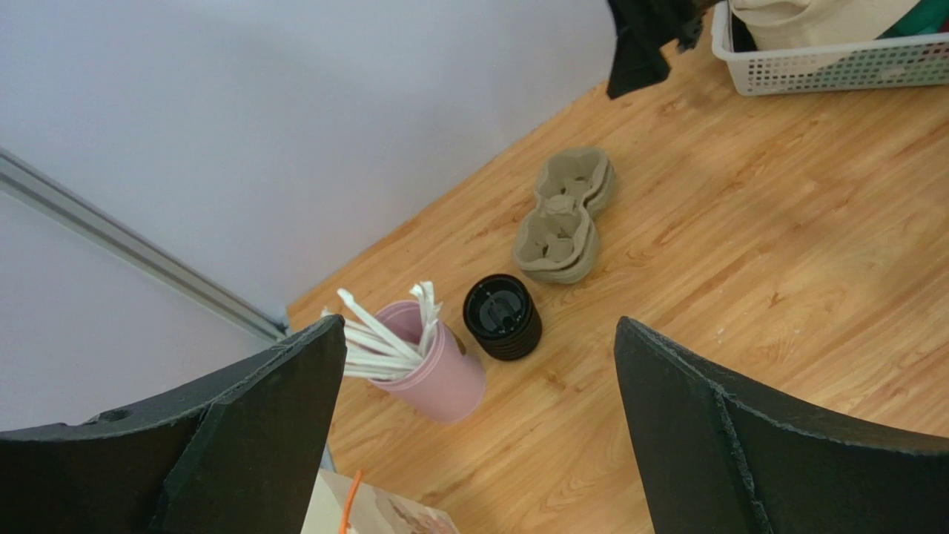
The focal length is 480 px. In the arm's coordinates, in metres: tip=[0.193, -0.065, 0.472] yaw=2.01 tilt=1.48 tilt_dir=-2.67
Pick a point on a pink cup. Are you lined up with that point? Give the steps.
Pink cup: pixel (442, 388)
Where the gripper would land if lowered vertically: (644, 523)
Offset right in the image ≈ -0.197 m
Offset up in the image ≈ 0.143 m
Image right, in the arm's axes = (cos(yaw), sin(yaw)) = (cos(2.01), sin(2.01)) = (-0.425, 0.905)
Image up, in the arm's axes = (-sin(yaw), cos(yaw)) = (-0.905, -0.425)
Move = offset right * image right + offset up * image up = -0.197 * (-0.425, 0.905) + 0.143 * (-0.905, -0.425) = (-0.046, -0.239) m
Target = tip + move = (0.193, -0.065) + (-0.046, -0.239) = (0.147, -0.304) m
Distance to move = sqrt((-0.046)^2 + (-0.239)^2) = 0.243 m
Lined up (within 0.02 m)? 0.243 >= 0.02, so no
